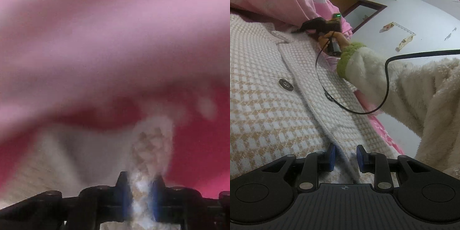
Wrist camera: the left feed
the spot at (x=183, y=153) vs the spot at (x=65, y=207) nearer	spot at (x=65, y=207)
dist the spot at (x=25, y=213) to the spot at (x=193, y=205) (m)	0.060
the spot at (x=25, y=213)-the spot at (x=105, y=152) closer to camera	spot at (x=25, y=213)
farther one between the spot at (x=24, y=156) and the spot at (x=200, y=226)	spot at (x=24, y=156)
the spot at (x=193, y=205) depth (m)	0.074
the spot at (x=200, y=226) → the spot at (x=65, y=207) length (m)	0.049
